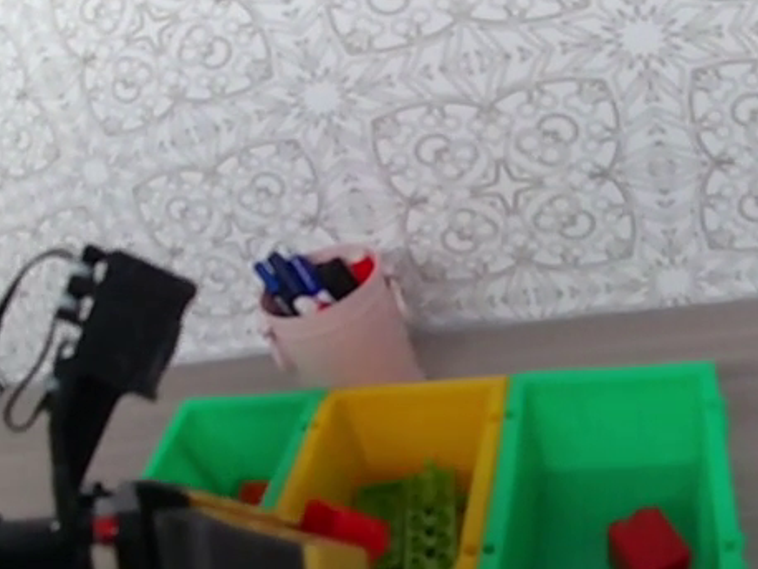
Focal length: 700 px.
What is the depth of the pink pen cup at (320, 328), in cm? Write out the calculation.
Real size ≈ 9.8 cm
Edges: (269, 344), (403, 305)
Size in the image = √((403 - 269)² + (344 - 305)²) = 140 px
Distance from the camera = focal length × real size / size in the image = 700 × 9.8 / 140 = 49.0 cm
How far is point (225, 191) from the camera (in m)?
0.562
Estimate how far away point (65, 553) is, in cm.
18.4
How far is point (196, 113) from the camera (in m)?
0.514
